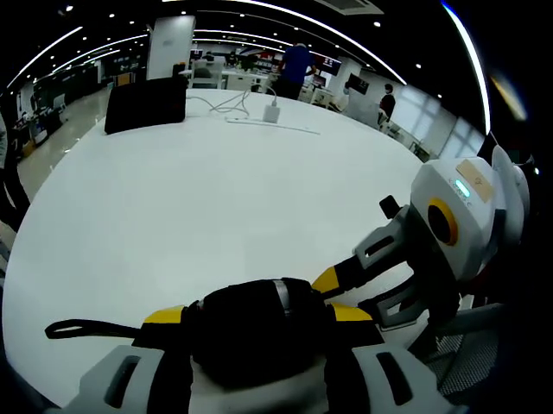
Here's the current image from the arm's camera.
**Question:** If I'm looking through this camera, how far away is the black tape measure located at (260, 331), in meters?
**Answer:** 0.068 m

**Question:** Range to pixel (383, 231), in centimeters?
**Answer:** 13.4 cm

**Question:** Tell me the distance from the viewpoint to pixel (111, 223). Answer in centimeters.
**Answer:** 16.5 cm

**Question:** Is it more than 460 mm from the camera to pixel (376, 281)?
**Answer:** no

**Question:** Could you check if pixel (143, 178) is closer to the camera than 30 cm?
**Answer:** yes

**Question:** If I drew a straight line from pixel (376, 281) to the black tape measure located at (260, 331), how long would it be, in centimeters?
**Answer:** 19.7 cm

